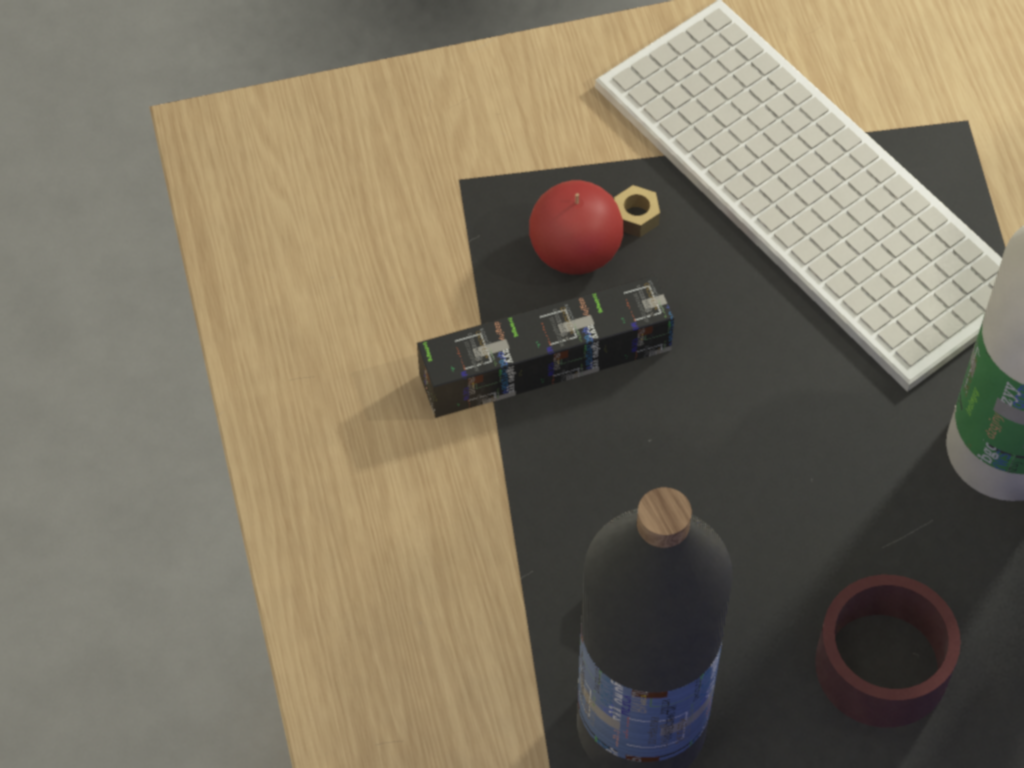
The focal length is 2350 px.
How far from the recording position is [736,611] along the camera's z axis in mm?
1629

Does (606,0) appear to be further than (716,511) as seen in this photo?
Yes

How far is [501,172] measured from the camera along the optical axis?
1820mm

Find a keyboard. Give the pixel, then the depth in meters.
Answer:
(810, 190), 1.789 meters

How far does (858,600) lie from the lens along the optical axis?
1.597m

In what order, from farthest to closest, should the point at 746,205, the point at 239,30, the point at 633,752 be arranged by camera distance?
the point at 239,30, the point at 746,205, the point at 633,752

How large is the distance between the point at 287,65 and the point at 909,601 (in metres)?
1.340

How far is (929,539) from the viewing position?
5.435ft

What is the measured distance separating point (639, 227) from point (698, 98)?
0.129 metres

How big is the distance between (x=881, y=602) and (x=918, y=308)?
245 mm

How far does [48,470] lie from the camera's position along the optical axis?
2.448m

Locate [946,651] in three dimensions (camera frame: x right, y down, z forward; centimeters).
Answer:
(29.1, 17.9, 156.9)

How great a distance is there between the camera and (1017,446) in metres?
1.606

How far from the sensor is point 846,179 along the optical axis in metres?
1.796

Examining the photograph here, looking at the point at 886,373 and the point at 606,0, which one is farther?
the point at 606,0

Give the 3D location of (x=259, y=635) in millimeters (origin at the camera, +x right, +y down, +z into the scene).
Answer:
(-253, 252, 2351)

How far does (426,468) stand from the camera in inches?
66.48

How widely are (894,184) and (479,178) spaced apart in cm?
31.8
